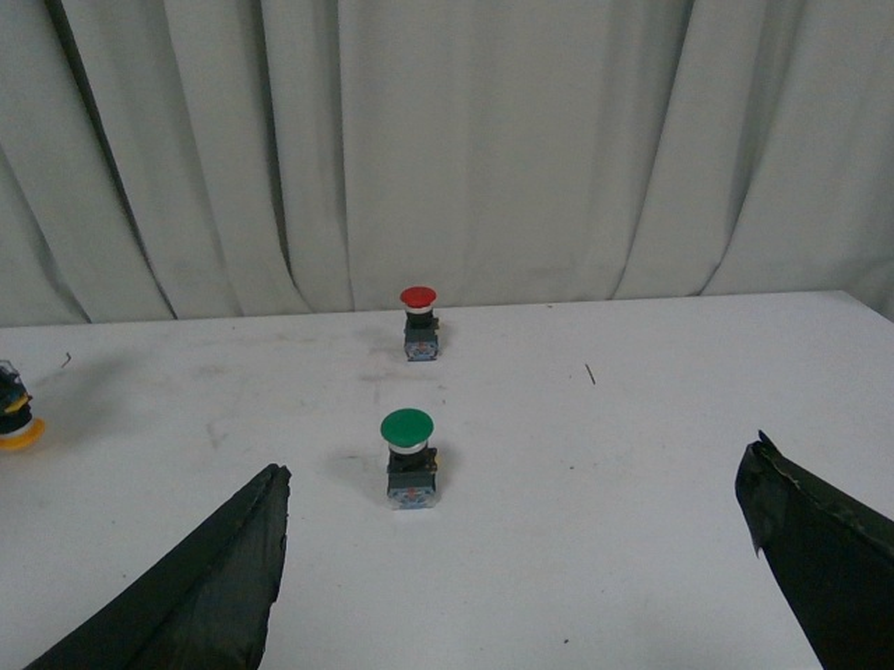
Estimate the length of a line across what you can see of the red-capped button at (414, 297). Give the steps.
Real size: about 3.8 cm
Opposite edges: (400, 297), (436, 297)
Apparent size = 436 - 400 = 36 px
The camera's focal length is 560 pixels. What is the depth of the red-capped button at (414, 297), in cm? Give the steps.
Distance from the camera = focal length * real size / apparent size = 560 * 3.8 / 36 = 59.1 cm
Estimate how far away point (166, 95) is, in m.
0.552
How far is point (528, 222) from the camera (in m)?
0.638
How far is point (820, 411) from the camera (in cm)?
51.7
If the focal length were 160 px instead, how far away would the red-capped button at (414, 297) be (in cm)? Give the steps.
Distance from the camera = focal length * real size / apparent size = 160 * 3.8 / 36 = 16.9 cm
